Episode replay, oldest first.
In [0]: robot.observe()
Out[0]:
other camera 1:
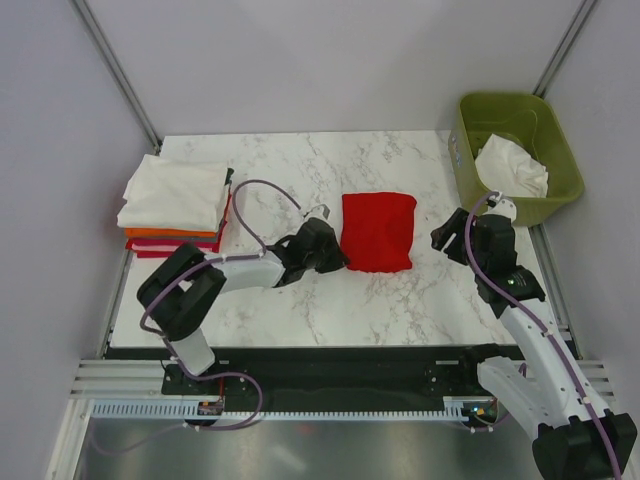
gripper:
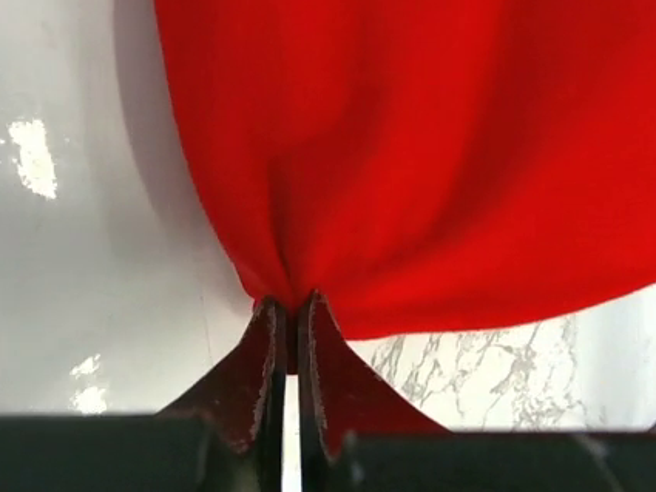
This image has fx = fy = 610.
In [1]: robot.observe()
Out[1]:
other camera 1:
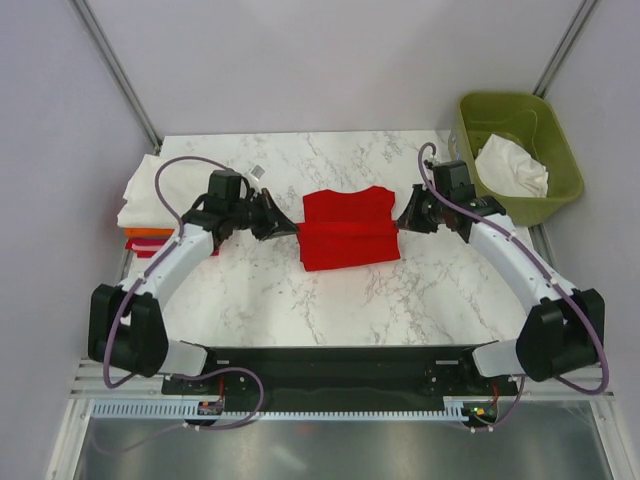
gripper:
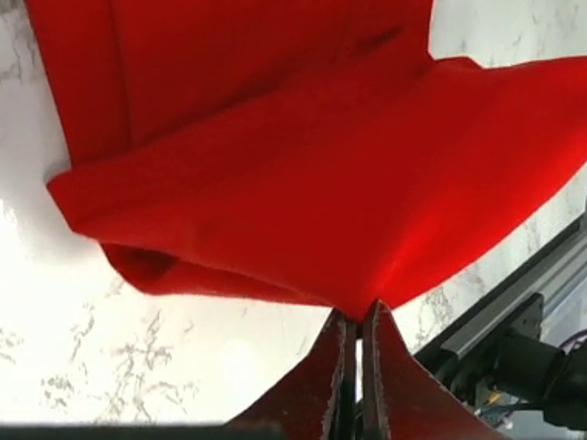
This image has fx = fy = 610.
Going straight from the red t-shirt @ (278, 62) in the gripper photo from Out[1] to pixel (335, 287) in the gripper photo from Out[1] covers 21 centimetres.
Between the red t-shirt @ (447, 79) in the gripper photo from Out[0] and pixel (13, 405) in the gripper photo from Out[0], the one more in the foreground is pixel (13, 405) in the gripper photo from Out[0].
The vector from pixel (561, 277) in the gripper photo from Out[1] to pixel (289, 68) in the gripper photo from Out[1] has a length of 53 centimetres.
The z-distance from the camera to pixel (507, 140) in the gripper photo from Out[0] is 17 centimetres.
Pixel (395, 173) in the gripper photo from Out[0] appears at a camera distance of 16 centimetres.
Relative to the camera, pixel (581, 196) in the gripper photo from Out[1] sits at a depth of 72 centimetres.
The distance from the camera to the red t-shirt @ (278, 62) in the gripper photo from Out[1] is 32 centimetres.
